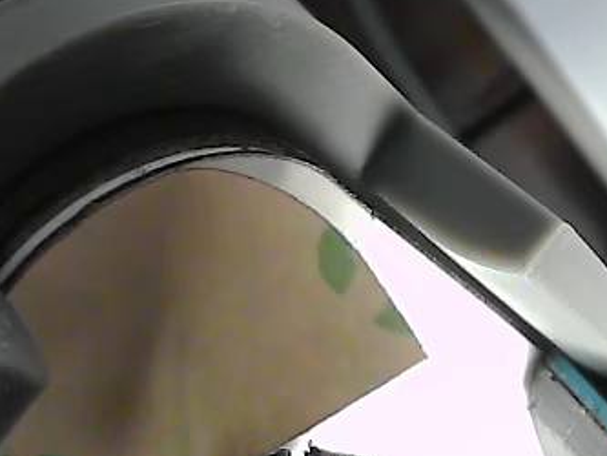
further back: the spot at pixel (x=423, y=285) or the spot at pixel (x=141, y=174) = spot at pixel (x=423, y=285)
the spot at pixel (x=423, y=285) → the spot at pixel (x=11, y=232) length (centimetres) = 5
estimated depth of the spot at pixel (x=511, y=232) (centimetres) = 12
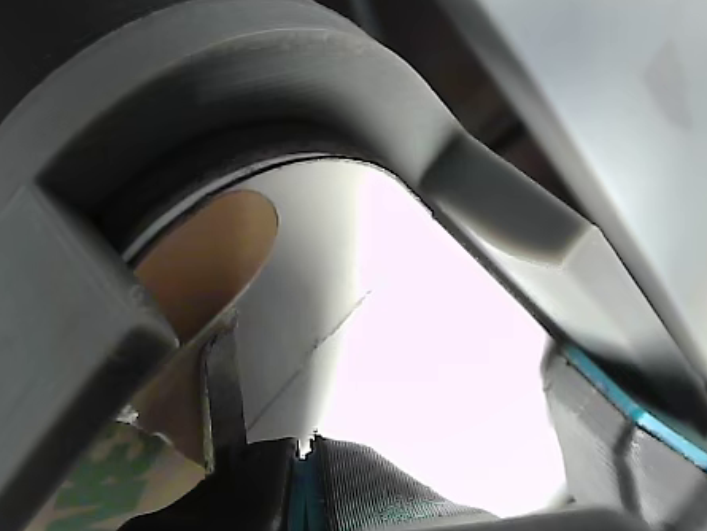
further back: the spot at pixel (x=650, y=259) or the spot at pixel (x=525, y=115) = spot at pixel (x=650, y=259)
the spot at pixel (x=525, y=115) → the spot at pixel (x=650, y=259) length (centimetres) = 13
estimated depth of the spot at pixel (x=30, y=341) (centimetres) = 9
